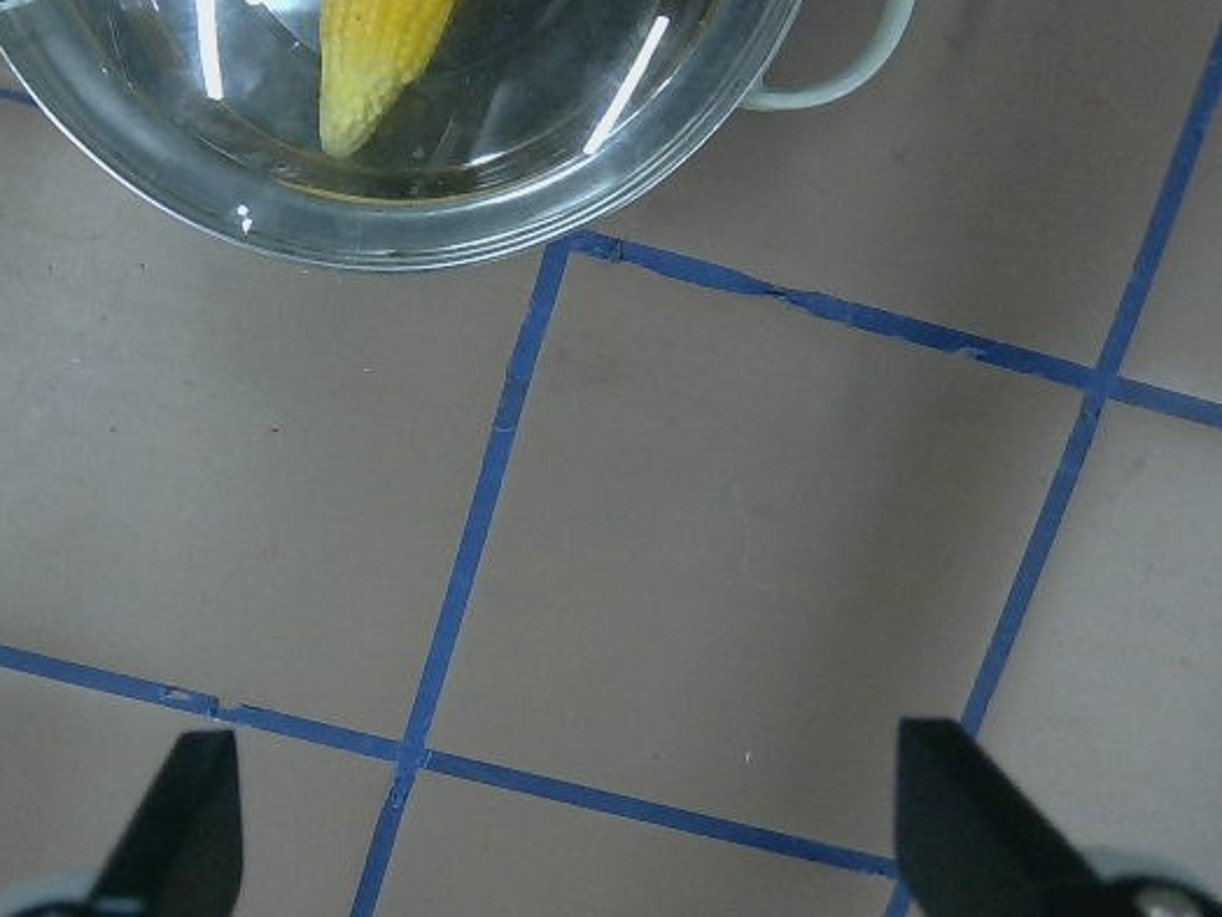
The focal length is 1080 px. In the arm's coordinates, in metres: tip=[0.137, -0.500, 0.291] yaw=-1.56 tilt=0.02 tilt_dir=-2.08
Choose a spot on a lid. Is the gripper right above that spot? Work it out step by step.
Lid: at (150, 57)
Spot straight below the gripper: (499, 410)
Gap right in the picture: about -0.109 m
Gap up in the picture: about 0.131 m
Picture right, in the arm's axes = (cos(yaw), sin(yaw)) = (cos(-1.56), sin(-1.56)) = (0.011, -1.000)
Picture up, in the arm's axes = (-sin(yaw), cos(yaw)) = (1.000, 0.011)
Move = gap right * picture right + gap up * picture up = -0.109 * (0.011, -1.000) + 0.131 * (1.000, 0.011) = (0.130, 0.110) m
Goal = tip + move = (0.137, -0.500) + (0.130, 0.110) = (0.267, -0.390) m
Length of the move = sqrt(0.130^2 + 0.110^2) = 0.170 m
Lined up (within 0.02 m)? 0.170 >= 0.02, so no
